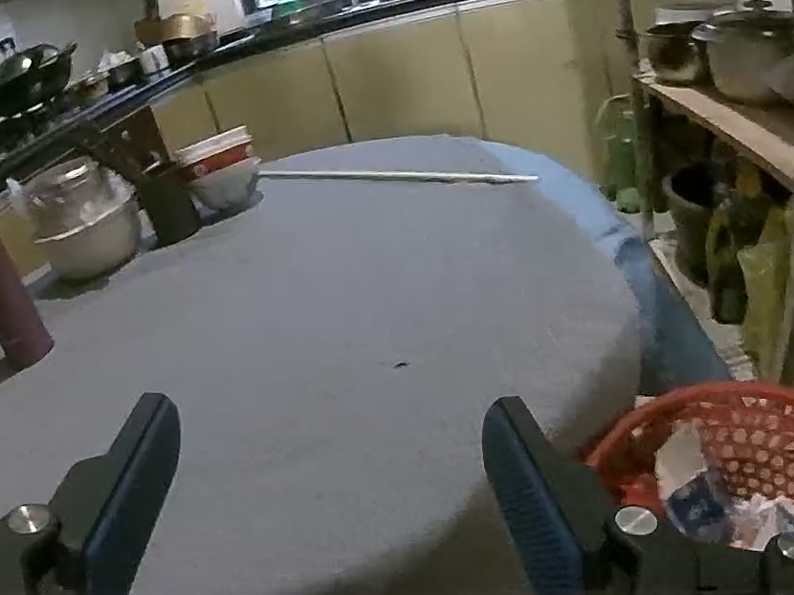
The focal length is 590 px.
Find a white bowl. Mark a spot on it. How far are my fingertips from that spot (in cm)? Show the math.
Where the fingertips would meet: pixel (330, 409), depth ≈ 12.9 cm
White bowl: pixel (228, 187), depth ≈ 84.6 cm
Ahead = object depth - fingertip depth = 84.6 - 12.9 = 71.7 cm
Right of the fingertips ≈ -14.2 cm
Down from the fingertips ≈ -12.3 cm
Straight-line distance = √(ahead² + right² + down²) = √(71.7² + (-14.2)² + (-12.3)²) = 74.1 cm
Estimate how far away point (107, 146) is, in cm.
81.3
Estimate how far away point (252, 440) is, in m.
0.41
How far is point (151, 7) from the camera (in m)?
2.23
